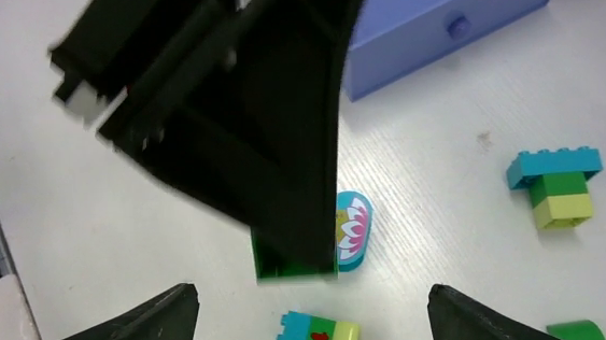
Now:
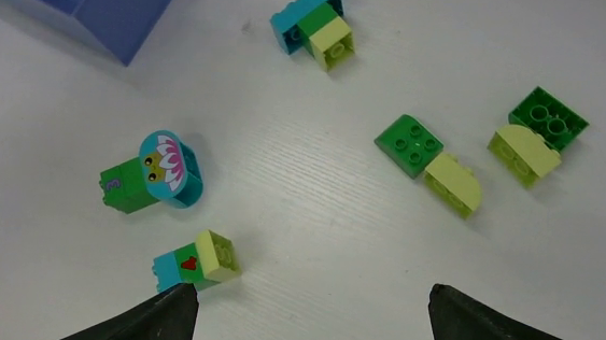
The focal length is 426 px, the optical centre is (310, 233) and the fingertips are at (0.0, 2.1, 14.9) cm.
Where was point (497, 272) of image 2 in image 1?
out of view
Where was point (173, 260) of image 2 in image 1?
[307, 324]
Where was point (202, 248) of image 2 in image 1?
[340, 332]
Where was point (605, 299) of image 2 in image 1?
out of view
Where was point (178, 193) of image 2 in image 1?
[344, 264]
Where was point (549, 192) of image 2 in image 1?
out of view
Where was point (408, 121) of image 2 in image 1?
[594, 332]
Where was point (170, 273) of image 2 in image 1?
[297, 334]
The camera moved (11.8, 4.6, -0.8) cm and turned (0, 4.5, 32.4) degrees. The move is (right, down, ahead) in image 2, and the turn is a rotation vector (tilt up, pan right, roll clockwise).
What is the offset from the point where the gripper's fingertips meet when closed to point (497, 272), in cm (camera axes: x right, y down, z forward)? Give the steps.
In image 1: out of view, so can't triangulate
Depth ≈ 31.7 cm
Right of the camera = (x − centre x) × depth ÷ focal length = (497 − 310) × 31.7 ÷ 426 = 13.9 cm
Down from the camera = (y − centre y) × depth ÷ focal length = (272 − 233) × 31.7 ÷ 426 = 2.9 cm
From the fingertips = (right, down, depth) − fingertips = (13.9, 2.9, 31.7) − (0.0, 2.1, 14.9) = (13.9, 0.8, 16.8) cm
Between the fingers? no
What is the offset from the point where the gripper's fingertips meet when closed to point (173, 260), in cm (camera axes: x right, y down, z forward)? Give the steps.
In image 1: (307, 324)
Lens distortion: small
With the camera's turn undone = (307, 324) rotated by (0, -4.5, -32.4) degrees = (324, 321)
Parallax in x = 324 − 173 = 151 px
Pixels from centre = 324 − 310 = 14 px
Depth = (focal length × move right − pixels from centre × move ahead) ÷ parallax = (426 × 11.8 − 14 × (-0.8)) ÷ 151 = (5026.8 − (-11.2)) ÷ 151 = 5038 ÷ 151 = 33.4 cm
Right of the camera = (x − centre x) × depth ÷ focal length = (173 − 310) × 33.4 ÷ 426 = -10.7 cm
Down from the camera = (y − centre y) × depth ÷ focal length = (260 − 233) × 33.4 ÷ 426 = 2.1 cm
From the fingertips = (right, down, depth) − fingertips = (-10.7, 2.1, 33.4) − (0.0, 2.1, 14.9) = (-10.7, 0.0, 18.5) cm
Between the fingers? no
